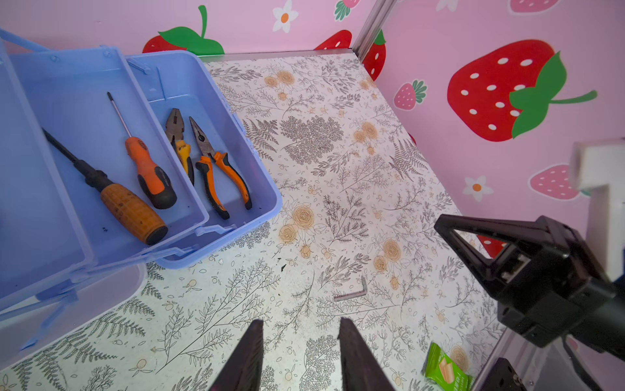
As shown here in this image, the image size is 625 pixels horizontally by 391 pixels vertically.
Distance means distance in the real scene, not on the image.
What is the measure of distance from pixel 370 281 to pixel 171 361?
0.30 meters

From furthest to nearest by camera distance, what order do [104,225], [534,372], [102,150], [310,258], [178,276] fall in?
[534,372]
[310,258]
[178,276]
[102,150]
[104,225]

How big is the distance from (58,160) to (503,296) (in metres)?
0.43

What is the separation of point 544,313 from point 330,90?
0.50m

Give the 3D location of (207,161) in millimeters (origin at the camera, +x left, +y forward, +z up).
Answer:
(144, 328, 61)

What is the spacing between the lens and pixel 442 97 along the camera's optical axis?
1.755 feet

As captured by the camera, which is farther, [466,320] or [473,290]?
[473,290]

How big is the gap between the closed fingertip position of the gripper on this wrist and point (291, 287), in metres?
0.24

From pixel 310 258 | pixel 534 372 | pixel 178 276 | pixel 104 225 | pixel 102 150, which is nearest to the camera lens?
pixel 104 225

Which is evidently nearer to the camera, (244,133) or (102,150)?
(102,150)

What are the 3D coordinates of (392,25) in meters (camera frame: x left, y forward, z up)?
(-0.235, 0.577, 0.442)

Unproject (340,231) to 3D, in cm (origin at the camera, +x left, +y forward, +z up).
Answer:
(-6.4, 38.9, -4.5)

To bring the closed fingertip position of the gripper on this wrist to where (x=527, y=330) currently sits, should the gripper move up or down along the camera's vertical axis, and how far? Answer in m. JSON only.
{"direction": "down", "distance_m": 0.040}

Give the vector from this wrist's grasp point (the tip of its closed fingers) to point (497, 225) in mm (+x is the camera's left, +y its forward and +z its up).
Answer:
(-178, 105, 33)

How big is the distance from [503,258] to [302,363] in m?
0.26

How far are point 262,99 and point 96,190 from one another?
31.2 cm

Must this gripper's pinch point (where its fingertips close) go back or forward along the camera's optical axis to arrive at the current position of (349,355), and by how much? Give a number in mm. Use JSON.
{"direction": "back", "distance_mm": 20}

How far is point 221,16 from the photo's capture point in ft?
1.34

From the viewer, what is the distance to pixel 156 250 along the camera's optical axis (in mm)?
204

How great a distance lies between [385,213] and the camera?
0.44 meters

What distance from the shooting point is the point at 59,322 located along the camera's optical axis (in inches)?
7.68

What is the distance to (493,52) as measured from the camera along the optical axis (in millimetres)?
437

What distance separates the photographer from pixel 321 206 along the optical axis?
395 millimetres

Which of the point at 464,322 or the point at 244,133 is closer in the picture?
the point at 244,133

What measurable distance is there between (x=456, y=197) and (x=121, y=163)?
694 mm

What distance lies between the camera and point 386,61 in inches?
24.46

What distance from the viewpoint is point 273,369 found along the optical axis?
0.925 feet
